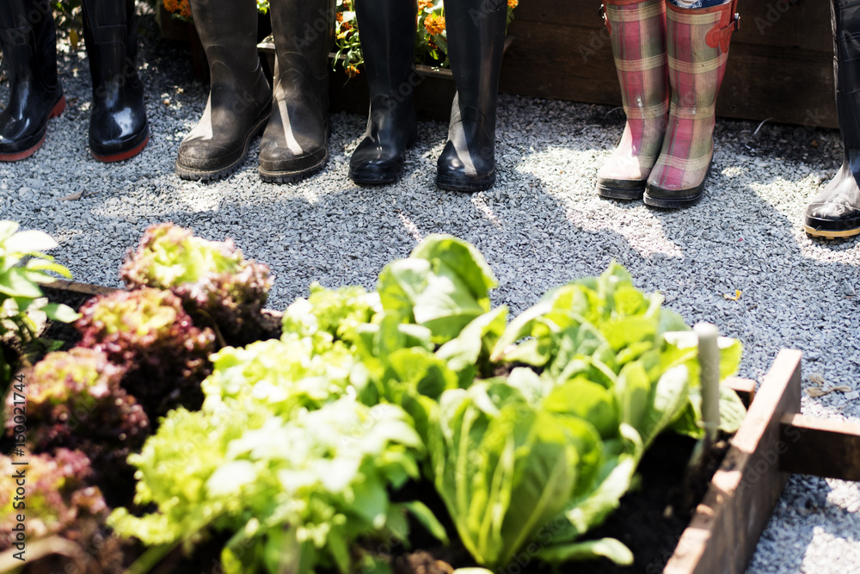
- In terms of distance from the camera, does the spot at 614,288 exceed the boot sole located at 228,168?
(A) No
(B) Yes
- A
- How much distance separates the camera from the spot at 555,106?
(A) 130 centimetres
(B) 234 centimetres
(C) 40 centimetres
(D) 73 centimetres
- B
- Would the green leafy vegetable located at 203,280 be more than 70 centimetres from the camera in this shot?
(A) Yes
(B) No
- A
